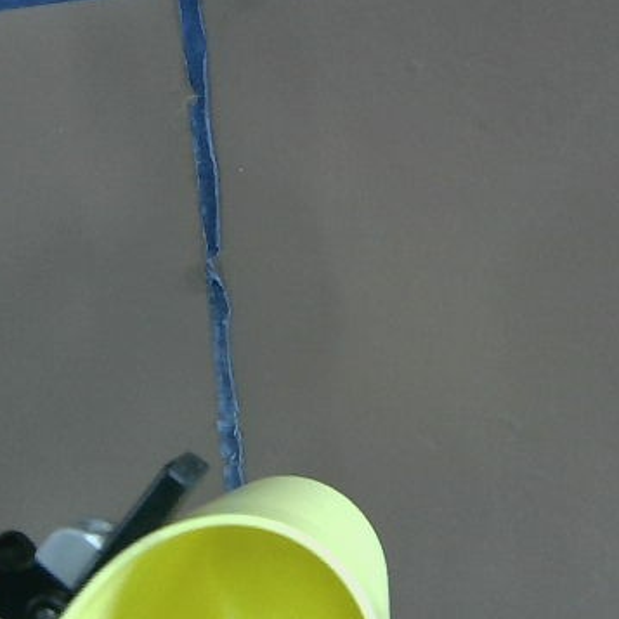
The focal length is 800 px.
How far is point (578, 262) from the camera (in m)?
0.27
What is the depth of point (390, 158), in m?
0.28
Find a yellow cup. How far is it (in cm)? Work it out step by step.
Pixel: (273, 573)
Endpoints: (104, 568), (385, 568)
Apparent size = 385 - 104 = 281 px
Real size ≈ 6.9 cm
Distance from the camera = focal length × real size / apparent size = 800 × 6.9 / 281 = 19.6 cm
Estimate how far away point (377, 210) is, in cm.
28.3
